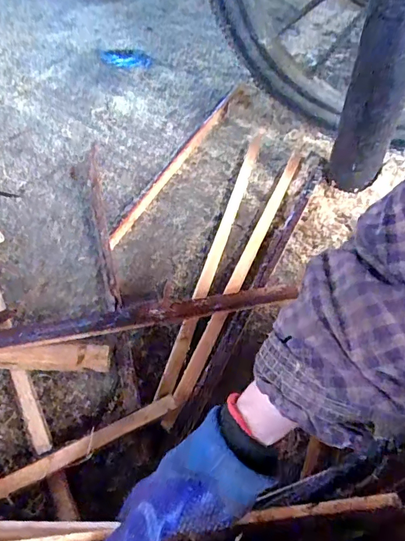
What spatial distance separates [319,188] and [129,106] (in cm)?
45.2

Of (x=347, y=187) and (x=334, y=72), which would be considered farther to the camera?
(x=334, y=72)

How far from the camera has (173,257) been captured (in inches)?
24.63

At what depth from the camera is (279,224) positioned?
26.53 inches

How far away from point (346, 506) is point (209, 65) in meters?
0.944

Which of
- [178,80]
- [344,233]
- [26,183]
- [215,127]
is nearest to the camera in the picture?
[344,233]

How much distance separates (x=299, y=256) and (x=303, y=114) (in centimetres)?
30.8

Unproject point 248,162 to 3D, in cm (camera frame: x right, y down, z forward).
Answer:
(8.1, -19.2, 75.9)

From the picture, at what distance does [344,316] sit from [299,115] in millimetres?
651

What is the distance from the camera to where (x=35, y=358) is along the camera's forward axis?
1.592 ft

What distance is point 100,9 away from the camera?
4.012 ft

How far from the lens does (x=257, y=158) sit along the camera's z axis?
2.545ft

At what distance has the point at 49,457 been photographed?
0.415 m

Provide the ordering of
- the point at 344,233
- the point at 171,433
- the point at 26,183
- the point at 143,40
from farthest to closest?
the point at 143,40, the point at 26,183, the point at 344,233, the point at 171,433

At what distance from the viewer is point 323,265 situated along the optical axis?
0.858 ft

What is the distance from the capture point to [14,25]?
1.163 metres

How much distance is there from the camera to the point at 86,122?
853 mm

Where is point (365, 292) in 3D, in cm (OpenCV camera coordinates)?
(8.7, 1.2, 23.0)

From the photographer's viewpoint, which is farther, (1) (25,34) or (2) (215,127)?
(1) (25,34)

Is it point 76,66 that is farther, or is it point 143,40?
point 143,40

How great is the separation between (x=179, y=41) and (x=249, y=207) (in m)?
0.653

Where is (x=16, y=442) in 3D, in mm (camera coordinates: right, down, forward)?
(-199, 184, 451)

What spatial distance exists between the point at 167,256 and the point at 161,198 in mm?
124
